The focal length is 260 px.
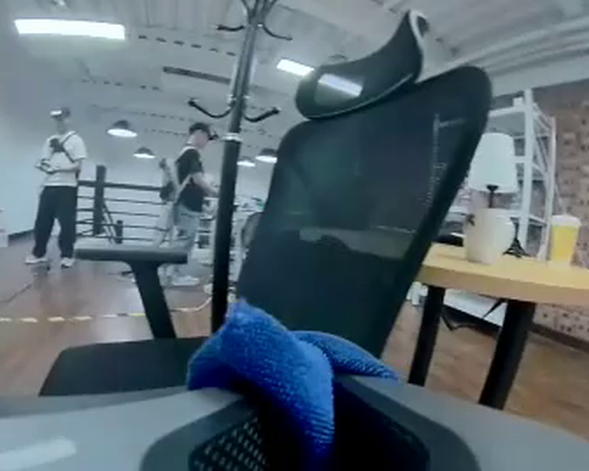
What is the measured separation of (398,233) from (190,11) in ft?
11.894

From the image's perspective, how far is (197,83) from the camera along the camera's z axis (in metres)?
3.832

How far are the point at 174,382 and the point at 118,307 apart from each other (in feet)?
5.390

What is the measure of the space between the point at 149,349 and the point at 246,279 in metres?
0.273

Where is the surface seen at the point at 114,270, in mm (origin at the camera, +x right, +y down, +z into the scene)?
(-1907, 359, 2536)

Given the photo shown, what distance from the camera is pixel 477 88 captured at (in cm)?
25.7

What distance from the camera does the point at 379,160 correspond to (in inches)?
14.94

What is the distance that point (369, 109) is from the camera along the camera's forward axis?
1.448ft

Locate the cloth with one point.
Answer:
[281,403]

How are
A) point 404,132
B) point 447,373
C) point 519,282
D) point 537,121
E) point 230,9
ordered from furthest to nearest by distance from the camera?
point 230,9 → point 537,121 → point 447,373 → point 404,132 → point 519,282

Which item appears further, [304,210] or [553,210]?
[553,210]

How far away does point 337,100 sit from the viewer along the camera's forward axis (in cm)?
52.5

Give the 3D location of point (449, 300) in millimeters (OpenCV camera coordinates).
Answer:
(1400, 589, 2123)

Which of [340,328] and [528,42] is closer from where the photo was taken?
[340,328]

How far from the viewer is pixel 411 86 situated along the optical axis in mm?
354

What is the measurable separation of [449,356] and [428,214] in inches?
64.39

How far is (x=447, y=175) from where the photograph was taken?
0.892ft

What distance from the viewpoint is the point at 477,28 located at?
194.7 centimetres
